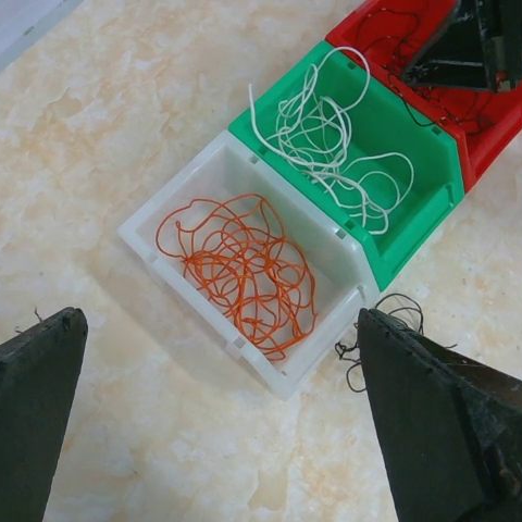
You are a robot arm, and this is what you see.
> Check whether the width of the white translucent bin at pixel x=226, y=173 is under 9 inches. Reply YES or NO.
YES.
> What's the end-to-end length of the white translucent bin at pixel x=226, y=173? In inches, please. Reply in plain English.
Tip to tip, the white translucent bin at pixel x=226, y=173 measures about 7.2 inches.
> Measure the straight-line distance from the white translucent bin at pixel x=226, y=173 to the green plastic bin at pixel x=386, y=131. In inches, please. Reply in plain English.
The distance separating the white translucent bin at pixel x=226, y=173 and the green plastic bin at pixel x=386, y=131 is roughly 5.7 inches.
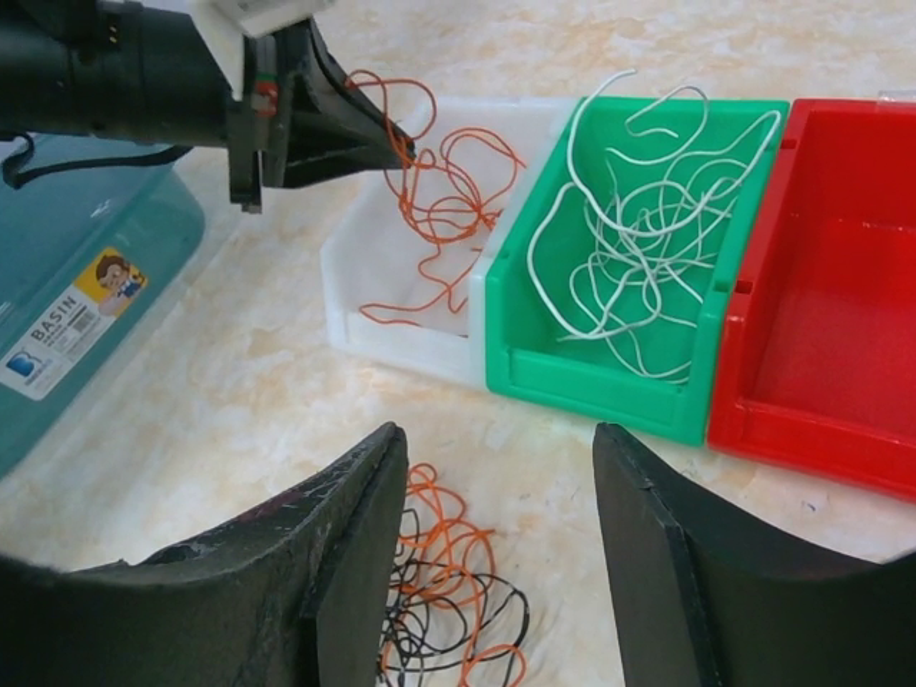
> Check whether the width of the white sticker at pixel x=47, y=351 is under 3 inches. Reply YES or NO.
YES.
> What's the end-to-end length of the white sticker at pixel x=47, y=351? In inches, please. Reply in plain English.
Tip to tip, the white sticker at pixel x=47, y=351 measures about 4.9 inches.
